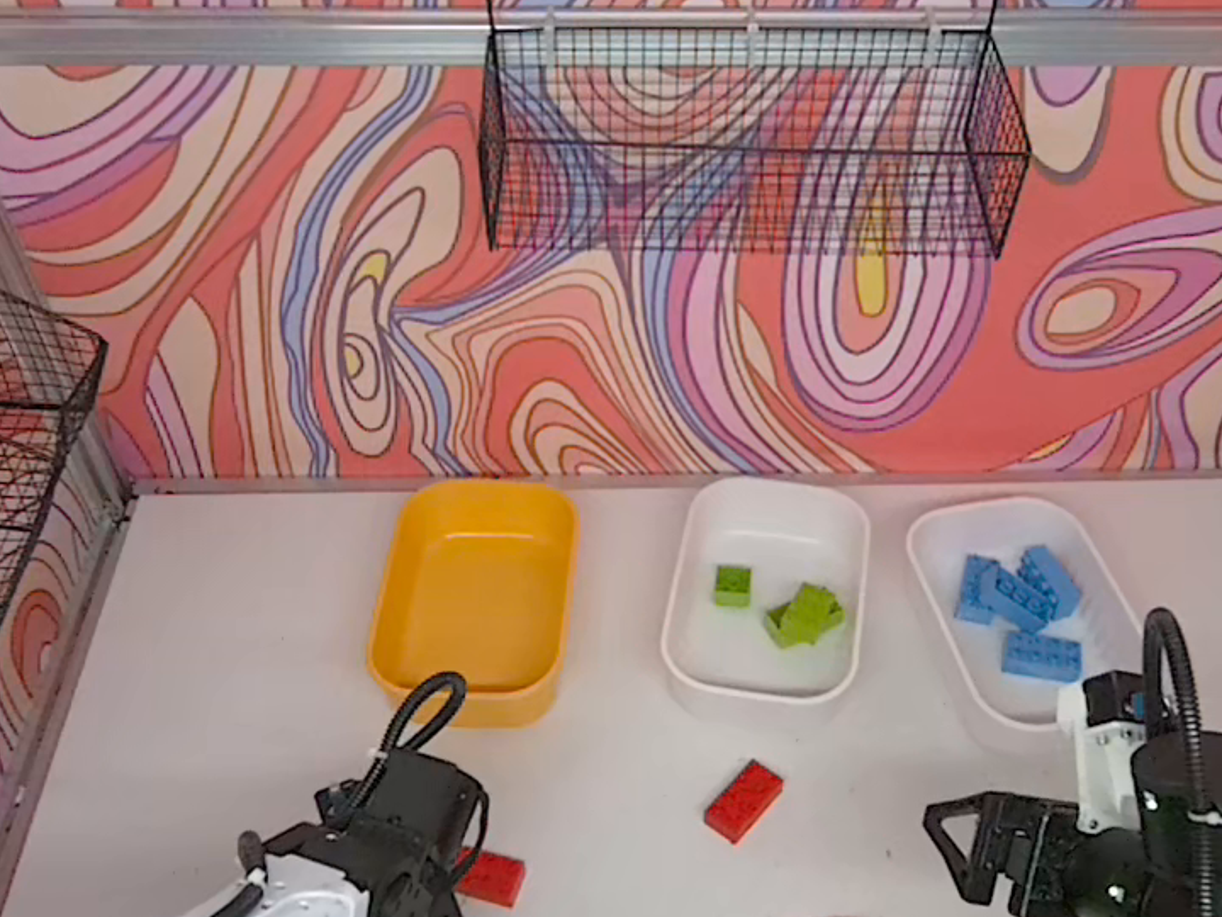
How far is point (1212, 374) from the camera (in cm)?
120.2
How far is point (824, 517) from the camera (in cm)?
114.2
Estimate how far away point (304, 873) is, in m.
0.631
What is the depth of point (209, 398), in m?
1.207
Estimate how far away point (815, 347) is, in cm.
118.3
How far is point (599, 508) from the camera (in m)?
1.270
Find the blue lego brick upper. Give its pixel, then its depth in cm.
(985, 590), 111.4 cm
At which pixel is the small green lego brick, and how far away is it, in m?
(815, 612), 1.089 m
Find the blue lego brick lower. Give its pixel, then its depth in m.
(1032, 600), 1.116 m
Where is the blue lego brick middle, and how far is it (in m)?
(1036, 658), 1.085 m
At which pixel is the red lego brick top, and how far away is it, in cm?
(735, 814), 99.0 cm
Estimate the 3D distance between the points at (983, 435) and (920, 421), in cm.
7.0
